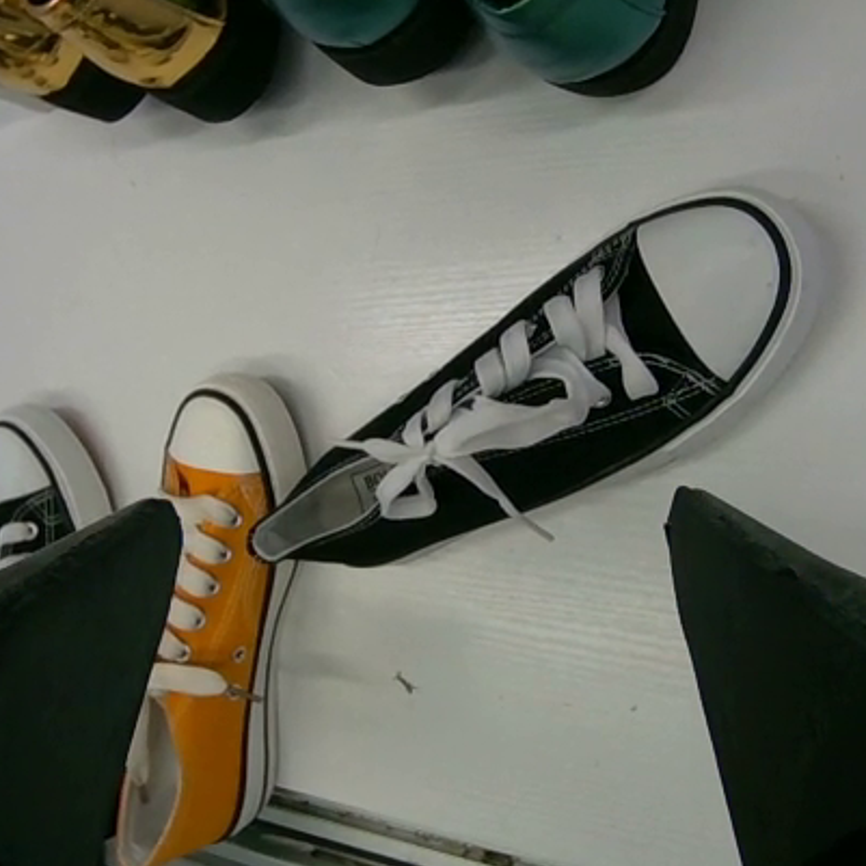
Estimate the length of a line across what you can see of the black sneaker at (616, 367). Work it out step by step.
Physical span ≈ 23.7 cm
Edges: (344, 562), (809, 230)
Apparent span = √((809 − 344)² + (562 − 230)²) = 571 px
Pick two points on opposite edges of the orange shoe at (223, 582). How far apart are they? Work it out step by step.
Physical span ≈ 23.7 cm
Edges: (189, 852), (250, 379)
Apparent span = √((250 − 189)² + (852 − 379)²) = 477 px
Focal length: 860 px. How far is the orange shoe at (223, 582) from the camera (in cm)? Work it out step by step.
Distance = focal length × physical span / apparent span = 860 × 23.7 / 477 = 42.7 cm
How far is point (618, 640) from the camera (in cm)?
37.3
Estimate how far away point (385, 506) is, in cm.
34.1
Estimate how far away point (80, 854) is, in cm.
10.9
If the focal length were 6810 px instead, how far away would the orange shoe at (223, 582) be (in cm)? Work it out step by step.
Distance = focal length × physical span / apparent span = 6810 × 23.7 / 477 = 338.4 cm
